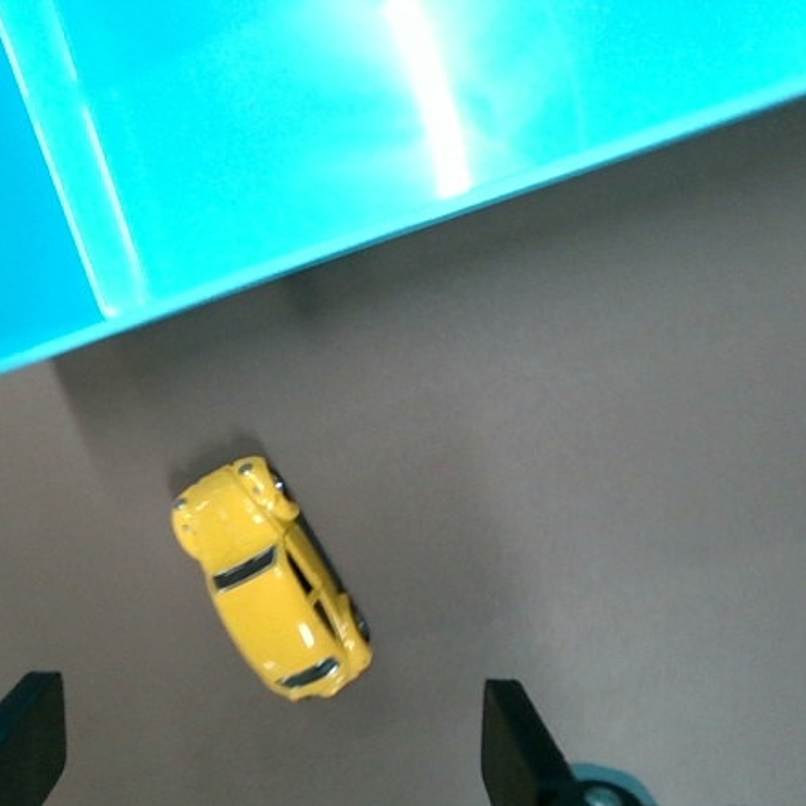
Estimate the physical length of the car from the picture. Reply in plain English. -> It's about 104 millimetres long.
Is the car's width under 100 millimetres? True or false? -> true
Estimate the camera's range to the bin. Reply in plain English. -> About 248 millimetres from the camera.
